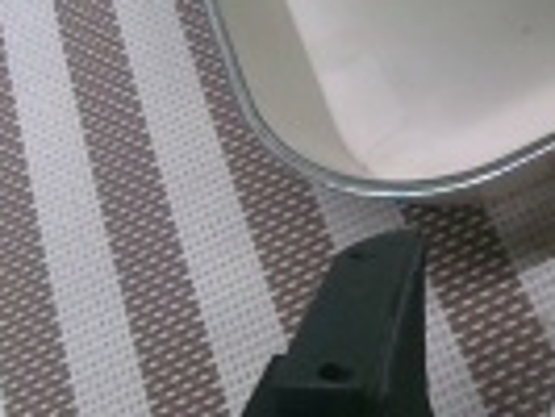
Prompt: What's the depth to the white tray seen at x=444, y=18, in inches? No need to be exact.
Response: 6 inches.

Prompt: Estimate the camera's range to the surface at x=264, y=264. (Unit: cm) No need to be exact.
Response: 14 centimeters.

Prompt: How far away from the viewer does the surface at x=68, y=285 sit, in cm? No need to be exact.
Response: 16 centimeters.

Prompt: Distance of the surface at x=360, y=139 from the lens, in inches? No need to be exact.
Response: 6 inches.

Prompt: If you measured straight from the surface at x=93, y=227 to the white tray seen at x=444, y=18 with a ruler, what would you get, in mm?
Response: 66 millimeters.

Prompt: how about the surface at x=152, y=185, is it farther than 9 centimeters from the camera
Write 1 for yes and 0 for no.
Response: 1

